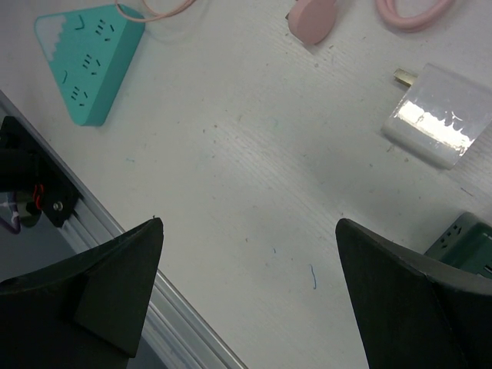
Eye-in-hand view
gripper advance to level with the green block near (461, 237) ... 1.6 cm
claw tip to the white adapter near (440, 114) distance ... 15.8 cm
the green block near (461, 237) sideways correction ... Right by 13.4 cm
